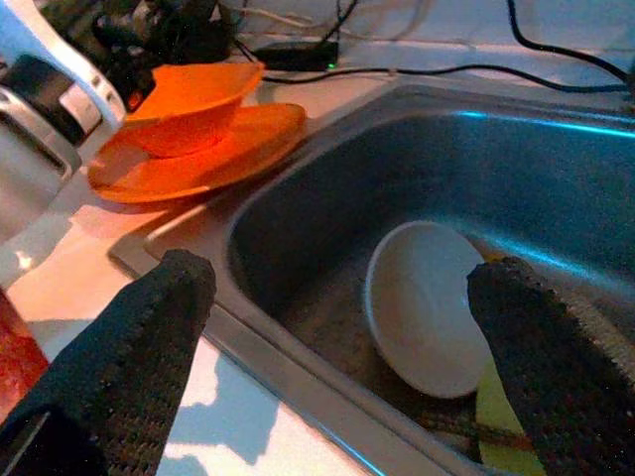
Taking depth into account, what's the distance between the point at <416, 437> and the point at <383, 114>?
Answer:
376mm
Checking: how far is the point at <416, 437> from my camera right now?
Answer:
171mm
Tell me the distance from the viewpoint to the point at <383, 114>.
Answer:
467mm
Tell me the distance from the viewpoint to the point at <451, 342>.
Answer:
385mm
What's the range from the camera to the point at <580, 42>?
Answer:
430mm
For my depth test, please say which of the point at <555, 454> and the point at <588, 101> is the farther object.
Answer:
The point at <588, 101>
